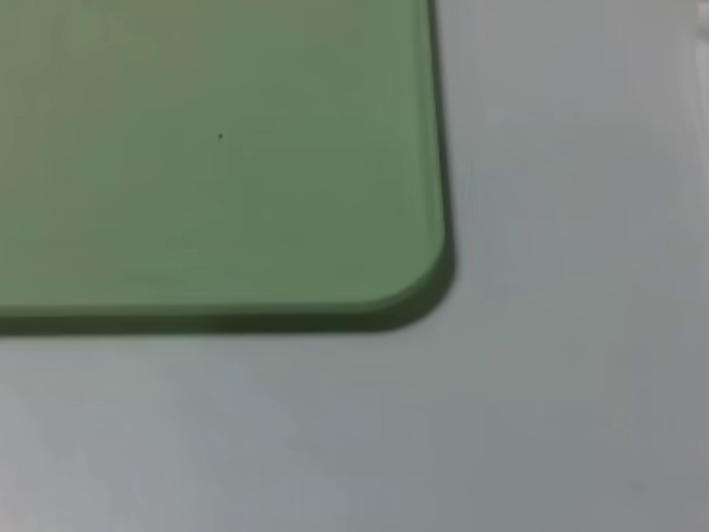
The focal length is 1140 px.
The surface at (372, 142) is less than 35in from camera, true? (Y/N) Y
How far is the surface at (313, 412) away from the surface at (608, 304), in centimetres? 11.8cm
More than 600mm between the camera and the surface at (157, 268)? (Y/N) N
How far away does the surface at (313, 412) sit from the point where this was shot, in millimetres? 398mm
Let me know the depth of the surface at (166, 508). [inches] 14.9in
